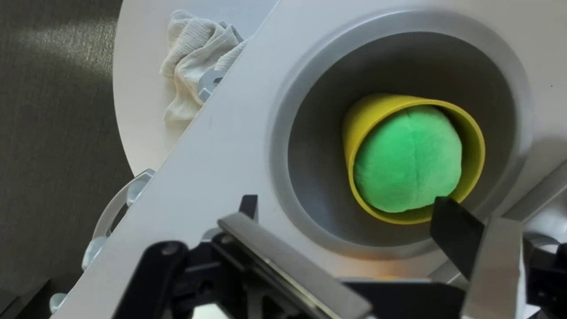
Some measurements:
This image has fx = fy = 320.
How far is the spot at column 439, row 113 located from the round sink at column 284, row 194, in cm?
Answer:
Just about 10.5 cm.
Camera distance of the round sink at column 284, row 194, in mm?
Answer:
Its depth is about 214 mm.
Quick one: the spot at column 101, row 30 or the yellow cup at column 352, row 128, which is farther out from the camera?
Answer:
The spot at column 101, row 30, by depth.
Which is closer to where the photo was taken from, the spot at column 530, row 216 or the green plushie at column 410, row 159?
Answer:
The green plushie at column 410, row 159, I think.
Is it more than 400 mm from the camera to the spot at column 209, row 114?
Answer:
no
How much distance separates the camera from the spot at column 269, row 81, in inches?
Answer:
It's about 7.3 in away.
